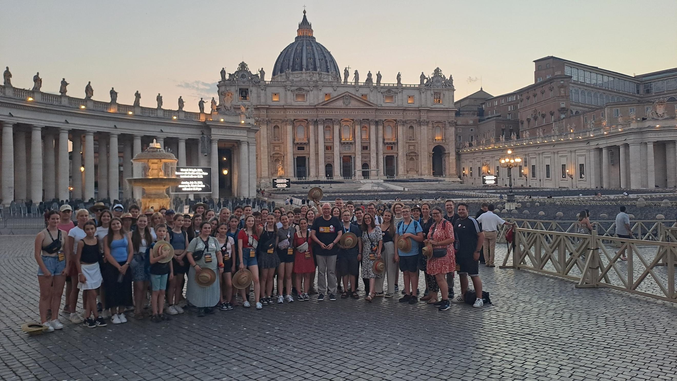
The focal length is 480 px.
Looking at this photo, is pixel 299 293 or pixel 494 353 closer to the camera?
pixel 494 353

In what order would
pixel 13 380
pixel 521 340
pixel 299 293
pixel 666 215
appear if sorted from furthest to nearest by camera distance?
pixel 666 215 → pixel 299 293 → pixel 521 340 → pixel 13 380

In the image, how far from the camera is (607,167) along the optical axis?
5891 cm

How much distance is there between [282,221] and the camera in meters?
9.90

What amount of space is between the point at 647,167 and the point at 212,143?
153ft

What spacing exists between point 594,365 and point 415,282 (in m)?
3.96

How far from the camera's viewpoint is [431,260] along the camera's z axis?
30.3 feet

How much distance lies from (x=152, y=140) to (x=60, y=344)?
36.3 meters

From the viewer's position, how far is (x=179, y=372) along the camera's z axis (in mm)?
6188

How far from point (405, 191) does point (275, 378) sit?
55.8 metres

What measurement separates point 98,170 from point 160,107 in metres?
7.21

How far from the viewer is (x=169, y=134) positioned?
39438 millimetres

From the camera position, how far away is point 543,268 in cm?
1270

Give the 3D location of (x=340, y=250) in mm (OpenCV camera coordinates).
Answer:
(35, 1257, 10102)

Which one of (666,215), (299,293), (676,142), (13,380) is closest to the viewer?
(13,380)

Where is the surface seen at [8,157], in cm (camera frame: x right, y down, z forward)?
(-2057, -203, 2983)

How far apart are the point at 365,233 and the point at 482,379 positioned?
4624mm

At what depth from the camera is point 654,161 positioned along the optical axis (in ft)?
175

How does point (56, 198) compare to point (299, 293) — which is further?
point (56, 198)

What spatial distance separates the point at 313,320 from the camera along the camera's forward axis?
850cm

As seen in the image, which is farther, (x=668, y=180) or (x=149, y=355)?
(x=668, y=180)

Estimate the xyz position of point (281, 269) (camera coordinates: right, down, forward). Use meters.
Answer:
(-1.19, 1.63, 9.91)

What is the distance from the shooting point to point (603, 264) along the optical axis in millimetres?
12430
